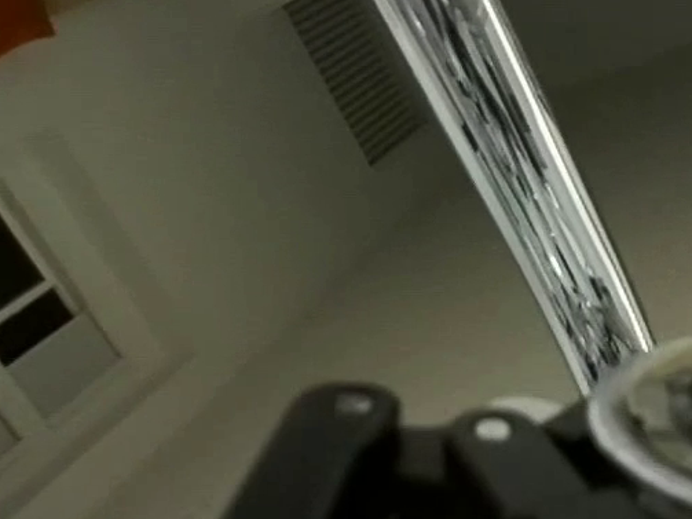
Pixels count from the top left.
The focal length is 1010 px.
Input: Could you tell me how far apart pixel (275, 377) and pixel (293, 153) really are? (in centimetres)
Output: 168.8 centimetres
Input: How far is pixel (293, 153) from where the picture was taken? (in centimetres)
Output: 656.1 centimetres
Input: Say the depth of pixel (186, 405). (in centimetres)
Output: 558.3 centimetres
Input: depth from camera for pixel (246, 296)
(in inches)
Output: 237.6 inches
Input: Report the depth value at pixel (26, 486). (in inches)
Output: 198.5 inches
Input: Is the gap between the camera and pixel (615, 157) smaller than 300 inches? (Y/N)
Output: Y
